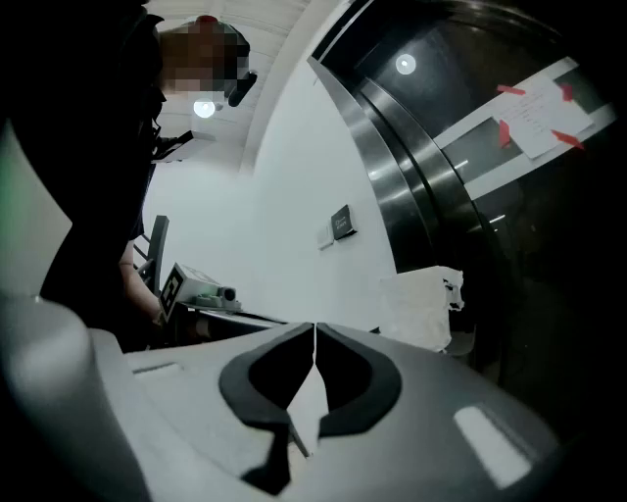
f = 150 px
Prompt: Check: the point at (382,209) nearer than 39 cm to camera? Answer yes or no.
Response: Yes

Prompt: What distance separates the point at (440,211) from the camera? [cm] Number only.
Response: 22.0

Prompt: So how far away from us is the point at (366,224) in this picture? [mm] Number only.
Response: 379

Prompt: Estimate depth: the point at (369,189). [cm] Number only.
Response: 37.2

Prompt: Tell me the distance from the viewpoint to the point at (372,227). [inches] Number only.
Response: 14.2

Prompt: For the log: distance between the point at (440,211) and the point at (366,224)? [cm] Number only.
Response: 18.4

